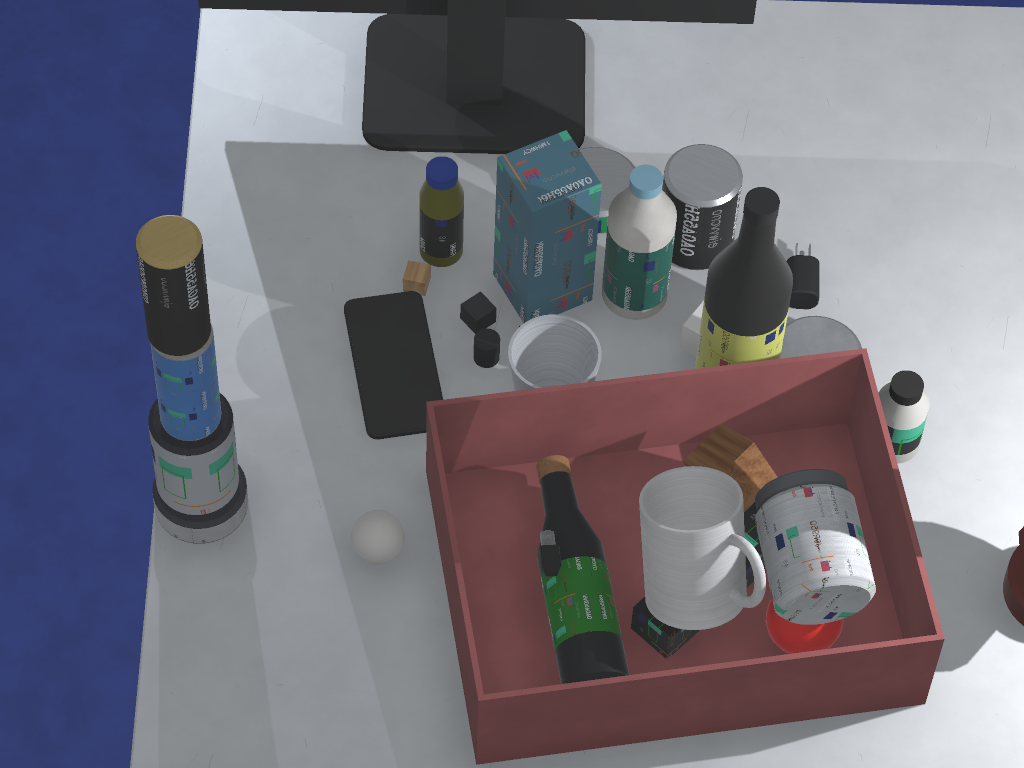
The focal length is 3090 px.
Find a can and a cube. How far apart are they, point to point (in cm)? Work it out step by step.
Can: at (195, 465), depth ~ 269.3 cm
Cube: at (478, 312), depth ~ 291.0 cm
Difference across the image ~ 28.1 cm
Depth difference = 291.0 - 269.3 = 21.7 cm
Distance = sqrt(difference across the image**2 + depth difference**2) = sqrt(28.1**2 + 21.7**2) = 35.5 cm
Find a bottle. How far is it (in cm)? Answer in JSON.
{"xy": [578, 585], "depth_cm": 270.7}
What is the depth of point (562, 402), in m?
2.767
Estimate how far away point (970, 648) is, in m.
2.754
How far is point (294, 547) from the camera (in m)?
2.793
